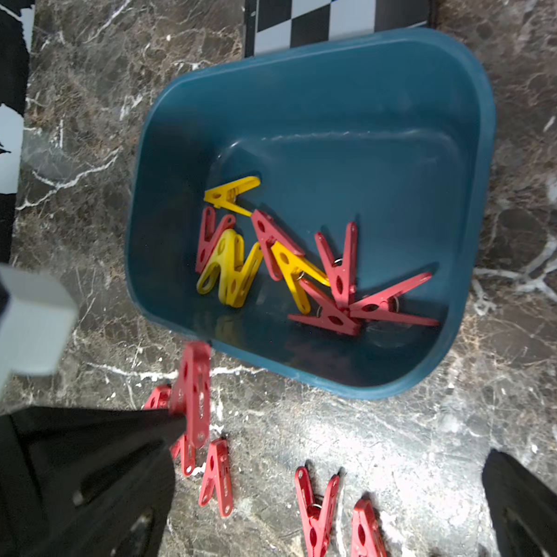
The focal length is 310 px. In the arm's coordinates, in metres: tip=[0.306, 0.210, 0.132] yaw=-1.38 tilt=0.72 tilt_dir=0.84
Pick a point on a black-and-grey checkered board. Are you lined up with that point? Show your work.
Black-and-grey checkered board: at (282, 24)
Going straight down, the gripper lands at: (417, 386)
Gap right in the picture ≈ -0.081 m
Gap up in the picture ≈ 0.239 m
Picture right, in the arm's axes = (cos(yaw), sin(yaw)) = (cos(-1.38), sin(-1.38)) = (0.190, -0.982)
Picture up, in the arm's axes = (-sin(yaw), cos(yaw)) = (0.982, 0.190)
Move = gap right × picture right + gap up × picture up = -0.081 × (0.190, -0.982) + 0.239 × (0.982, 0.190) = (0.219, 0.125) m
Target = tip + move = (0.306, 0.210) + (0.219, 0.125) = (0.525, 0.335) m
Length of the move = √(0.219² + 0.125²) = 0.252 m
Lined up (within 0.02 m)? 0.252 ≥ 0.02, so no
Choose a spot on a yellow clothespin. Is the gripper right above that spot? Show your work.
Yellow clothespin: at (221, 196)
Going straight down, the gripper lands at: (417, 386)
Gap right in the picture ≈ -0.158 m
Gap up in the picture ≈ 0.137 m
Picture right, in the arm's axes = (cos(yaw), sin(yaw)) = (cos(-1.38), sin(-1.38)) = (0.190, -0.982)
Picture up, in the arm's axes = (-sin(yaw), cos(yaw)) = (0.982, 0.190)
Move = gap right × picture right + gap up × picture up = -0.158 × (0.190, -0.982) + 0.137 × (0.982, 0.190) = (0.105, 0.181) m
Target = tip + move = (0.306, 0.210) + (0.105, 0.181) = (0.411, 0.391) m
Length of the move = √(0.105² + 0.181²) = 0.209 m
Lined up (within 0.02 m)? 0.209 ≥ 0.02, so no
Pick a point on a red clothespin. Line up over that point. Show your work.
Red clothespin: at (317, 517)
Going straight down, the gripper lands at: (417, 386)
Gap right in the picture ≈ -0.069 m
Gap up in the picture ≈ -0.090 m
Picture right, in the arm's axes = (cos(yaw), sin(yaw)) = (cos(-1.38), sin(-1.38)) = (0.190, -0.982)
Picture up, in the arm's axes = (-sin(yaw), cos(yaw)) = (0.982, 0.190)
Move = gap right × picture right + gap up × picture up = -0.069 × (0.190, -0.982) + (-0.090) × (0.982, 0.190) = (-0.101, 0.051) m
Target = tip + move = (0.306, 0.210) + (-0.101, 0.051) = (0.205, 0.261) m
Length of the move = √((-0.101)² + 0.051²) = 0.113 m
Lined up before moving (within 0.02 m)? 0.113 ≥ 0.02, so no
